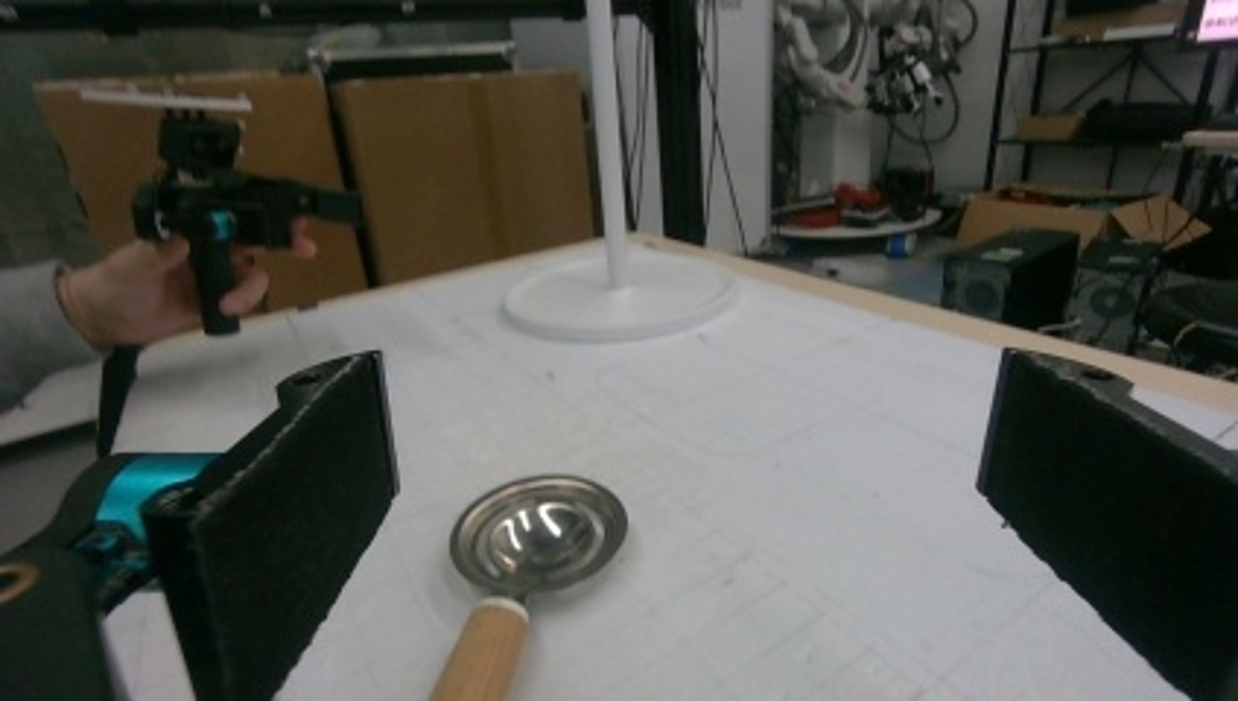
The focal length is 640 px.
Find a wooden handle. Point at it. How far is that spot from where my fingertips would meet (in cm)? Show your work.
Where the fingertips would meet: pixel (668, 386), depth ≈ 11.2 cm
Wooden handle: pixel (497, 623), depth ≈ 21.0 cm
Forward = object depth - fingertip depth = 21.0 - 11.2 = 9.8 cm
Right of the fingertips ≈ -4.9 cm
Down from the fingertips ≈ 8.5 cm
Straight-line distance = √(forward² + right² + down²) = √(9.8² + (-4.9)² + 8.5²) = 13.9 cm
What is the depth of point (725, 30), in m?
2.42
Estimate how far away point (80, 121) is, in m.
1.51
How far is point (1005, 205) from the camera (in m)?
2.40
